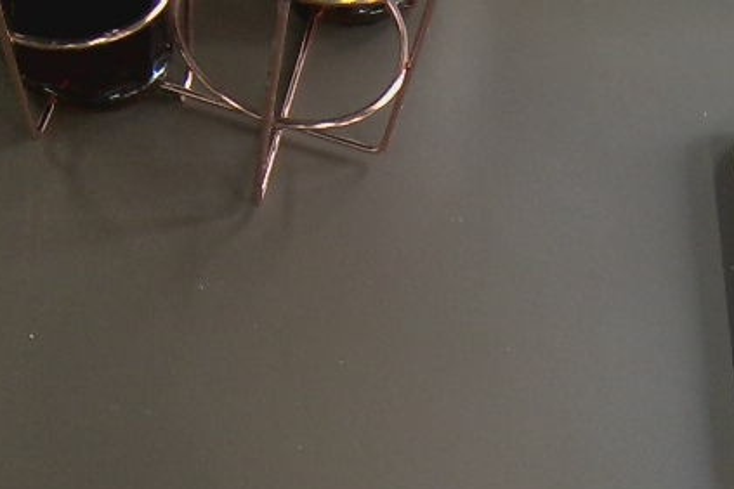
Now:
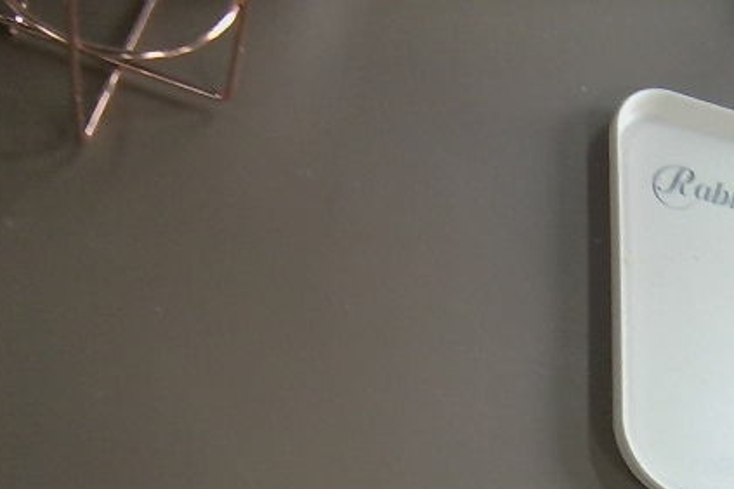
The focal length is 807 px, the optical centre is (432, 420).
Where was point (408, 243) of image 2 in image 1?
[559, 281]
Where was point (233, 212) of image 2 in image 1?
[396, 261]
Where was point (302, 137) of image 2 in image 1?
[452, 184]
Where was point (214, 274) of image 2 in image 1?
[385, 324]
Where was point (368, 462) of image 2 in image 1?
out of view
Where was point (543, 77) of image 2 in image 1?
[669, 106]
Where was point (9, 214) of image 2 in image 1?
[197, 276]
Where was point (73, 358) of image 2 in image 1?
[267, 412]
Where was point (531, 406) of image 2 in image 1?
[688, 436]
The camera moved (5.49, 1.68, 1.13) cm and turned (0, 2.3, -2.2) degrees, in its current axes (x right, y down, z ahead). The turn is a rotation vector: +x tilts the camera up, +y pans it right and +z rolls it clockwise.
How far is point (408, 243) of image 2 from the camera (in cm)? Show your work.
Match in image 1: (559, 281)
Lens distortion: small
Corrected for the turn = (559, 281) rotated by (0, -2.3, 2.2) degrees = (531, 286)
Shift in x = 531 - 408 = 123 px
Pixels from centre = 531 - 432 = 99 px
Depth = (focal length × move right - pixels from centre × move ahead) / shift = (807 × 5.49 - 99 × 1.13) / 123 = (4430.43 - 111.87) / 123 = 4318.56 / 123 = 35.1 cm
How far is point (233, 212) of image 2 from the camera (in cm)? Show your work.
Match in image 1: (396, 261)
Lens distortion: small
Corrected for the turn = (396, 261) rotated by (0, -2.3, 2.2) degrees = (370, 259)
Shift in x = 370 - 233 = 137 px
Pixels from centre = 370 - 432 = -62 px
Depth = (focal length × move right - pixels from centre × move ahead) / shift = (807 × 5.49 - (-62) × 1.13) / 137 = (4430.43 - (-70.06)) / 137 = 4500.49 / 137 = 32.9 cm
